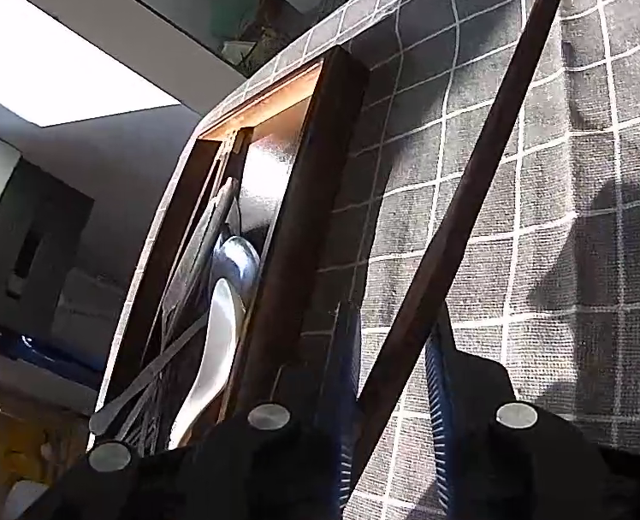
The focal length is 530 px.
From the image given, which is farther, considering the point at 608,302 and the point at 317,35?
the point at 317,35

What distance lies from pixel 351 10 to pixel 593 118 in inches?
10.01

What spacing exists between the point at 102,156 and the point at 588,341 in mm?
940

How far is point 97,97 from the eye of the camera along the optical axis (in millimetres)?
773

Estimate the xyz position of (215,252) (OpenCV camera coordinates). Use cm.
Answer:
(-5.9, -0.3, 29.1)

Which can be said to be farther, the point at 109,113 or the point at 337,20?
the point at 109,113

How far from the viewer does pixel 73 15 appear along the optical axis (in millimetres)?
656

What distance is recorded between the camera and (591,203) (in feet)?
0.504

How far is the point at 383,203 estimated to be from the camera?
23.9 cm

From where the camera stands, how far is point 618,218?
0.144 m

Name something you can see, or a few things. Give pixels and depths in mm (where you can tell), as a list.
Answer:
- chopstick (522, 65)
- wooden tray (308, 219): 261 mm

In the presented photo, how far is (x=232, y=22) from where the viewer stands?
2.472m

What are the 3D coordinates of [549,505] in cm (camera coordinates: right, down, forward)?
(3.0, 3.5, 6.2)

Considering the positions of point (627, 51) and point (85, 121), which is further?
point (85, 121)

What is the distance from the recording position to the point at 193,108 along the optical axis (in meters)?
0.780

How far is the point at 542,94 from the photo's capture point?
18.8 cm

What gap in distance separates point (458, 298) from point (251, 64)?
157.2 centimetres

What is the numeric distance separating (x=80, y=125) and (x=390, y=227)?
0.795 meters
